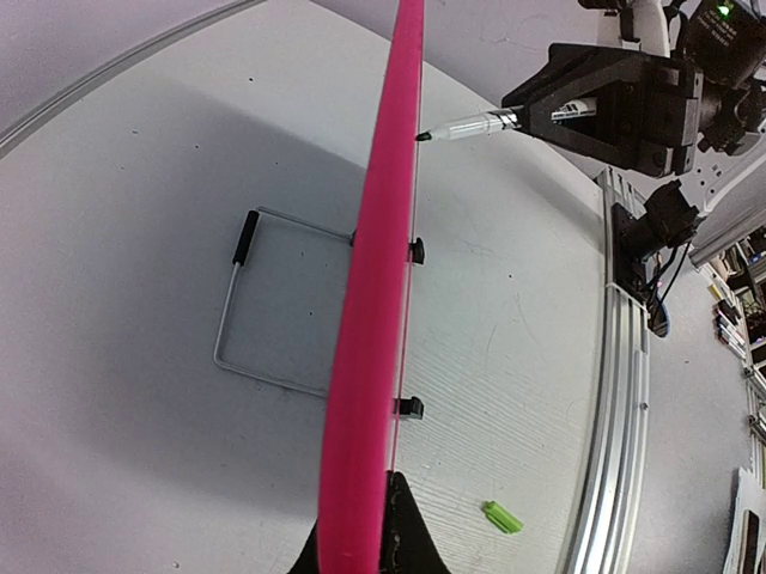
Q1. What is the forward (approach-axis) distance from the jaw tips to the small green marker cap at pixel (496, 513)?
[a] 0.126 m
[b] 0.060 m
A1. a

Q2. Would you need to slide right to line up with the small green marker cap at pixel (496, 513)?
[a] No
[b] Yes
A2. b

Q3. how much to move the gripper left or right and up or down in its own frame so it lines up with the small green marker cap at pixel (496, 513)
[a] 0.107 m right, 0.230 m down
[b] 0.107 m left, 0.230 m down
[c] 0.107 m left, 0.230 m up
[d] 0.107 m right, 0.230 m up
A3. a

